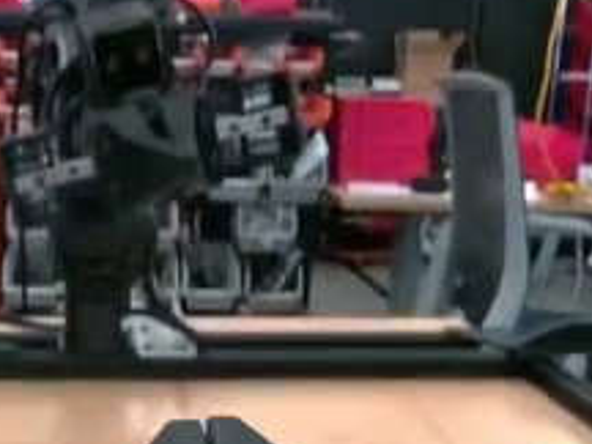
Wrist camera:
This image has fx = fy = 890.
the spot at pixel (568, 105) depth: 4.07 m
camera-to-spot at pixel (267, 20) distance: 2.18 m
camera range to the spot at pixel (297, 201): 2.26 m
